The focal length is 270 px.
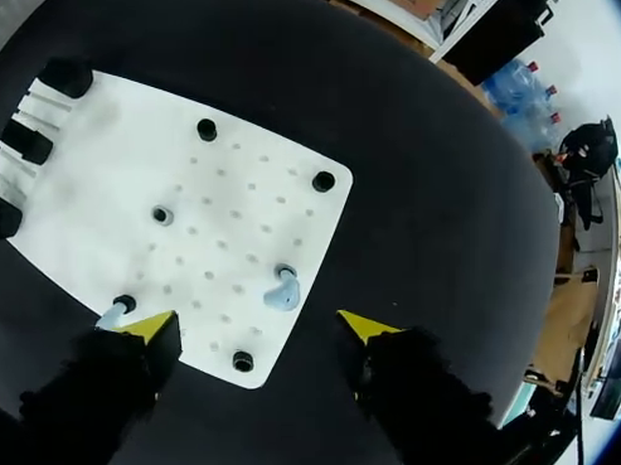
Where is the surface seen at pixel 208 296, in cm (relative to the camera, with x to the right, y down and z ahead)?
(-5.9, 3.9, 14.6)

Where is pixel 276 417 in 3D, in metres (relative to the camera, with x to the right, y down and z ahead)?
(-0.018, 0.132, 0.155)

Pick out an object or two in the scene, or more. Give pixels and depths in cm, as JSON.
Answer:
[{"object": "board", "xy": [194, 197], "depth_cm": 14.8}, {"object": "pale blue earbud", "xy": [281, 295], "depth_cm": 12.4}]

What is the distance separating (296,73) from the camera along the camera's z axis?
17.9cm

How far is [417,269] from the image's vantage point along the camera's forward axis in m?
0.190

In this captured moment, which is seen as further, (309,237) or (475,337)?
(475,337)

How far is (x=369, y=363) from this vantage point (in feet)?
0.256

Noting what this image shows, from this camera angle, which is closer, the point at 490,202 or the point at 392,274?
the point at 392,274

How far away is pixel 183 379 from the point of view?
141 mm

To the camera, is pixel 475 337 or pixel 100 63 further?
pixel 475 337

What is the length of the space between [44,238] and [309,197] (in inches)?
7.51

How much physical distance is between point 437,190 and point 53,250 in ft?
0.968

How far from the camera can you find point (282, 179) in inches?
6.44

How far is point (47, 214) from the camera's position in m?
0.117

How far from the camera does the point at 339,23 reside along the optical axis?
19.7cm

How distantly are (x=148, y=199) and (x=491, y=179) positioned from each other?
0.993 ft

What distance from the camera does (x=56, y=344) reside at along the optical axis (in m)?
0.115

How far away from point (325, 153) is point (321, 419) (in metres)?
0.193
